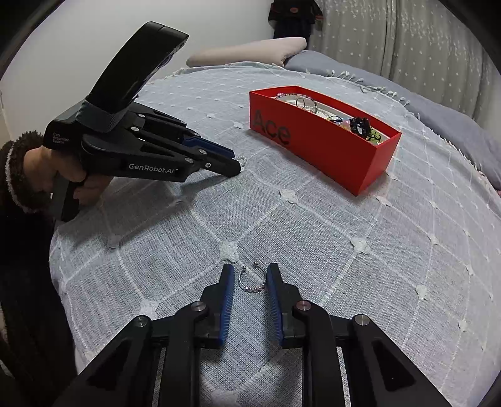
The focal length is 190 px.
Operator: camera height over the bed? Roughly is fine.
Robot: 0.12 metres
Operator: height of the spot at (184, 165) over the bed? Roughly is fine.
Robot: 0.04 metres
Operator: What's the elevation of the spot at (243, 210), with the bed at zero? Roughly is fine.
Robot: 0.00 metres
